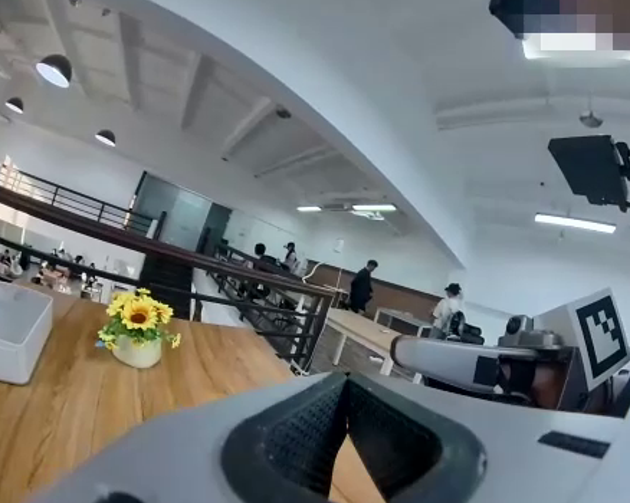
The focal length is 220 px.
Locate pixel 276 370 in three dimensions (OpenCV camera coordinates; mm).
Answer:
(-138, 402, 681)

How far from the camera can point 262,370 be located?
653mm

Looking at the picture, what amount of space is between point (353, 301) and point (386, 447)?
16.640 feet

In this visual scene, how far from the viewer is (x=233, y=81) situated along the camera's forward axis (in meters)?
3.149

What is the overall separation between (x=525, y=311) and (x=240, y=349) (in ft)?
14.394

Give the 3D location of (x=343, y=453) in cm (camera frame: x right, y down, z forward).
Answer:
(4.9, 44.3, 36.1)

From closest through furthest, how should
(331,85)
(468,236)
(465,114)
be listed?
(331,85) < (465,114) < (468,236)

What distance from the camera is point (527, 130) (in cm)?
166.5

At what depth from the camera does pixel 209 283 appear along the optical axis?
434.2 centimetres

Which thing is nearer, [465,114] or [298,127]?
[465,114]

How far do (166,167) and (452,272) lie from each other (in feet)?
22.952

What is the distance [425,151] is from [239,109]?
3.571m

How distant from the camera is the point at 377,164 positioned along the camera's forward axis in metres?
1.796

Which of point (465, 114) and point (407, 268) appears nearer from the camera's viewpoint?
point (465, 114)

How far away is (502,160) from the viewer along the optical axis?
2.292m

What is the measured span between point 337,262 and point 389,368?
14.889 feet

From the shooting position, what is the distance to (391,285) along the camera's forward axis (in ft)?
15.824

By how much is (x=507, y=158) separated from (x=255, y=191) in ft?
19.283

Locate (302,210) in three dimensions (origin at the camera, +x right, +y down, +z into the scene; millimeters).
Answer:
(-364, -1192, 6295)

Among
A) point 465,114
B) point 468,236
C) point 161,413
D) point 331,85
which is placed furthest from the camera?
point 468,236

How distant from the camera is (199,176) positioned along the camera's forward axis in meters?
5.269

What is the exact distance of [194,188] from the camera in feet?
17.344

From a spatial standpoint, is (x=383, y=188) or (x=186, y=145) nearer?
(x=383, y=188)
